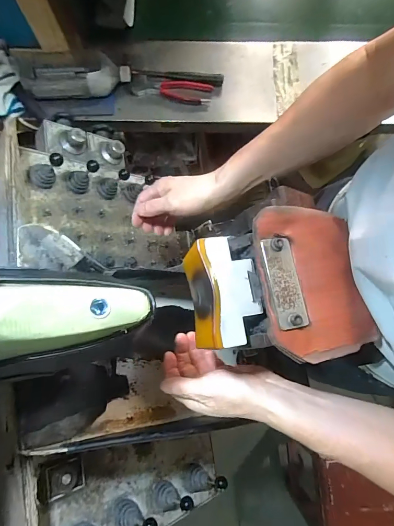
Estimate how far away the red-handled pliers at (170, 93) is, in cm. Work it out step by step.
Opposite edges: (135, 87), (210, 99)
Real span parallel to the image plane ≈ 17.2 cm
Apparent span = sqrt((210 - 135)^2 + (99 - 87)^2) = 76 px
Focal length ≈ 330 px
Depth = focal length * real span / apparent span = 330 * 17.2 / 76 = 74.7 cm
